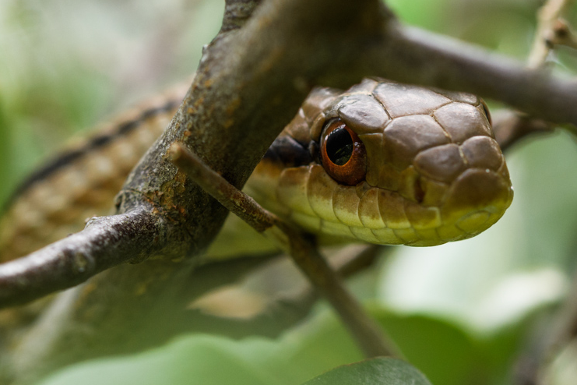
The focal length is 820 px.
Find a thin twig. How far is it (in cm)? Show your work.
Position in the image: (293, 249)
Edges: (173, 144), (399, 354)
Size in the image = √((399 - 173)² + (354 - 144)²) = 309 px
Real size ≈ 3.2 cm
Depth = focal length × real size / size in the image = 820 × 3.2 / 309 = 8.5 cm
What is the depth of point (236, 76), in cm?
6.5
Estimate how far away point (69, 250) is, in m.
0.061
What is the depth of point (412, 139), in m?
0.082
